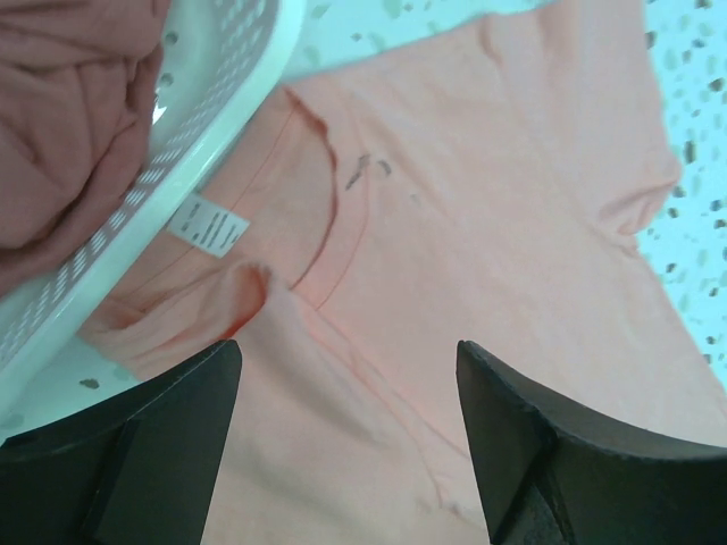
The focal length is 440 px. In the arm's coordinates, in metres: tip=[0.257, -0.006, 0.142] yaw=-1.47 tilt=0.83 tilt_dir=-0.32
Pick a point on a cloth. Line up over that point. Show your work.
Cloth: pixel (489, 170)
Where the gripper would land: (270, 299)
Error right in the image ≈ 0.158 m
Error up in the image ≈ 0.083 m
Image right, in the arm's axes = (cos(yaw), sin(yaw)) = (cos(-1.47), sin(-1.47)) = (0.101, -0.995)
Image up, in the arm's axes = (-sin(yaw), cos(yaw)) = (0.995, 0.101)
Move = error right * image right + error up * image up = 0.158 * (0.101, -0.995) + 0.083 * (0.995, 0.101) = (0.099, -0.149) m
Goal = tip + move = (0.257, -0.006) + (0.099, -0.149) = (0.356, -0.155) m
Length of the move = sqrt(0.099^2 + (-0.149)^2) = 0.179 m
Lined up before the move (within 0.02 m)? 0.179 >= 0.02, so no
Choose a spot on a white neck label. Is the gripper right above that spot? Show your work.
White neck label: pixel (210, 225)
Where the gripper would land: (270, 299)
Error right in the image ≈ -0.031 m
Error up in the image ≈ 0.041 m
Image right, in the arm's axes = (cos(yaw), sin(yaw)) = (cos(-1.47), sin(-1.47)) = (0.101, -0.995)
Image up, in the arm's axes = (-sin(yaw), cos(yaw)) = (0.995, 0.101)
Move = error right * image right + error up * image up = -0.031 * (0.101, -0.995) + 0.041 * (0.995, 0.101) = (0.038, 0.035) m
Goal = tip + move = (0.257, -0.006) + (0.038, 0.035) = (0.295, 0.029) m
Length of the move = sqrt(0.038^2 + 0.035^2) = 0.052 m
Lined up (within 0.02 m)? 0.052 >= 0.02, so no
